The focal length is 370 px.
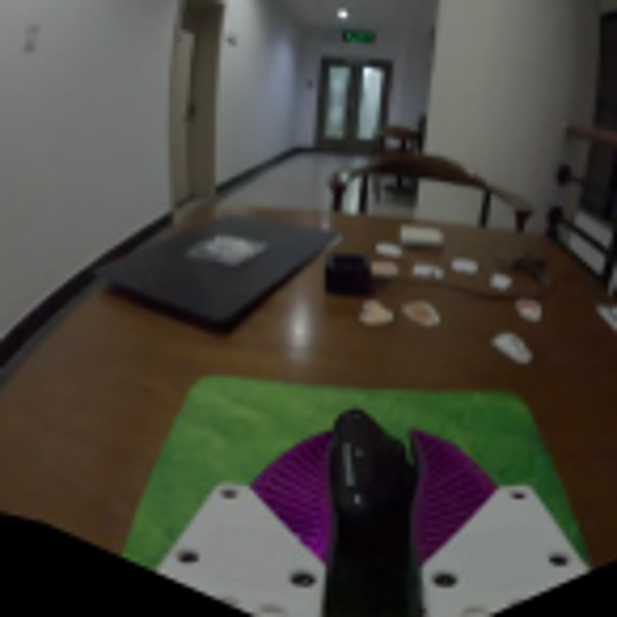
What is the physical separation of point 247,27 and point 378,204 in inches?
98.34

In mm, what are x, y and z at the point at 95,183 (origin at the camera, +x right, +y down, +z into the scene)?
(-1262, -680, 1767)

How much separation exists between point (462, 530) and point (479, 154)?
1562mm

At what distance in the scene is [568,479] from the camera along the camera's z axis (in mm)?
181

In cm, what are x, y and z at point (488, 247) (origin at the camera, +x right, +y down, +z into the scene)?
(29.8, -10.3, 56.2)

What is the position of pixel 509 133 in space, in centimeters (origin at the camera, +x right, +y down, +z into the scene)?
(77.1, -70.2, 118.9)

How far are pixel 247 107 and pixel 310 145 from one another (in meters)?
2.50

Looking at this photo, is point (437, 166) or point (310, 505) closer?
point (310, 505)

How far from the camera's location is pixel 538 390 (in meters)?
0.26

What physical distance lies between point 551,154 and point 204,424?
60.88 inches

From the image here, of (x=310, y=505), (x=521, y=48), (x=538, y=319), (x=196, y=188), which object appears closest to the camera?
(x=310, y=505)

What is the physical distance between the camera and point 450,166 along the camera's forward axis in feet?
3.83

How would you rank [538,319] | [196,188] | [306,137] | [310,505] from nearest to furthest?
1. [310,505]
2. [538,319]
3. [196,188]
4. [306,137]

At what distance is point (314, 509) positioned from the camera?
0.10 m

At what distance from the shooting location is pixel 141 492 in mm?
188

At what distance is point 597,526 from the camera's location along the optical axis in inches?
5.61

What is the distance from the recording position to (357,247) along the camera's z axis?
53.5 cm

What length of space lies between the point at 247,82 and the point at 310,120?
250.7 cm

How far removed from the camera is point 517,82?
3.516ft

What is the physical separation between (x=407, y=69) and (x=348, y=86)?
105.5 cm

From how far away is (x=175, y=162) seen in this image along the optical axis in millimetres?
3060

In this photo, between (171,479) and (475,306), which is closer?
(171,479)

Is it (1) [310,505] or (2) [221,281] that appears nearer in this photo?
(1) [310,505]
